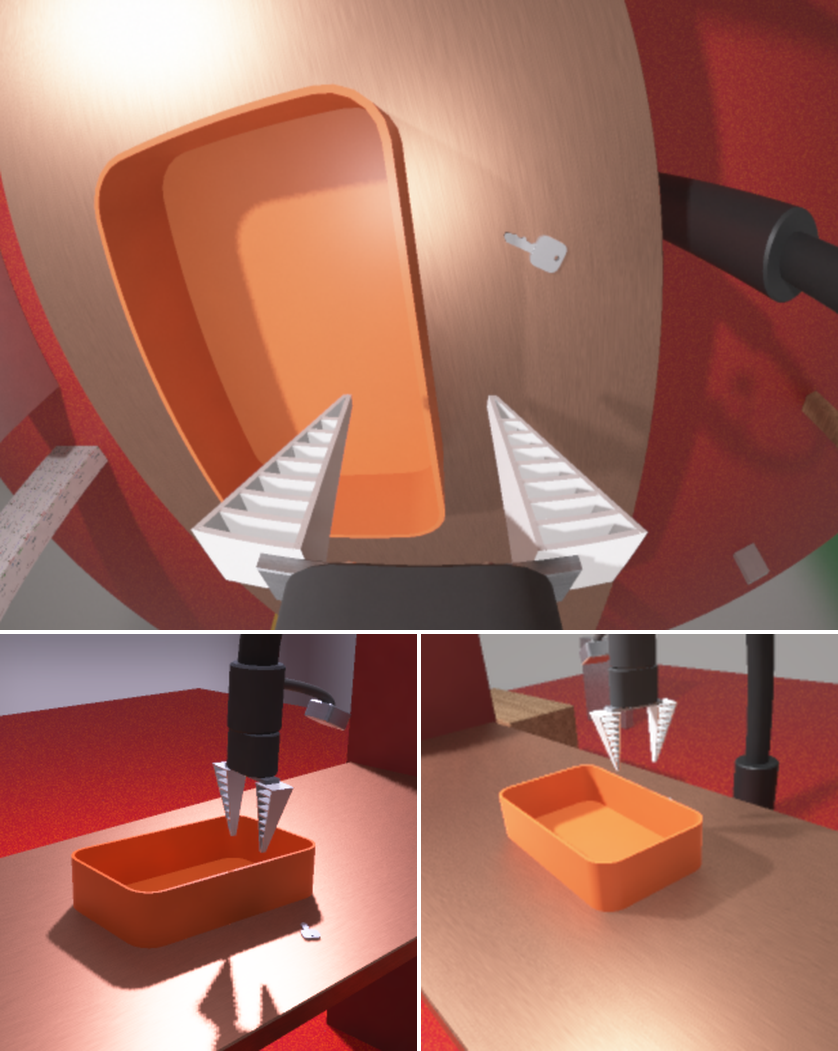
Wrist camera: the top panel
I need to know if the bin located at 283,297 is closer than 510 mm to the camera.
Yes.

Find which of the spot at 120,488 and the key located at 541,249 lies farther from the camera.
The spot at 120,488 is farther.

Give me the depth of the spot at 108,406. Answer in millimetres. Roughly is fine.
Its depth is about 334 mm.

